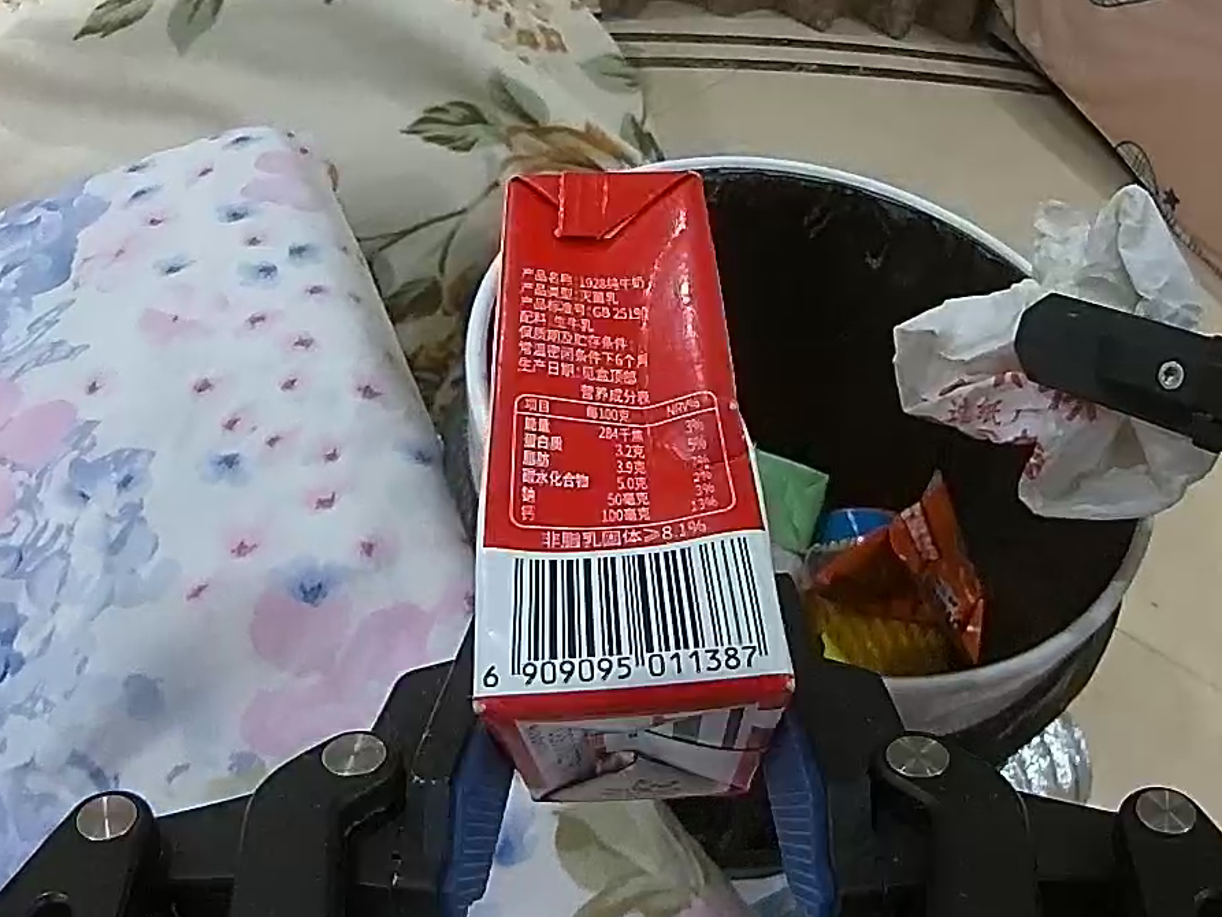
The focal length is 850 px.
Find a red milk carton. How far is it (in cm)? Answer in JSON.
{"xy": [626, 459], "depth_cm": 9.6}
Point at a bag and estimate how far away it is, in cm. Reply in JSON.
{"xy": [965, 364], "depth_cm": 16.8}
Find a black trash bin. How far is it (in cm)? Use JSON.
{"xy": [1070, 637], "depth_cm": 16.8}
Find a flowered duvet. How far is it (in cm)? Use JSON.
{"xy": [153, 34], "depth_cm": 53.7}
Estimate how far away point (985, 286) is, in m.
0.285
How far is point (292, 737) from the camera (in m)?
0.173
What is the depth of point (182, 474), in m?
0.222
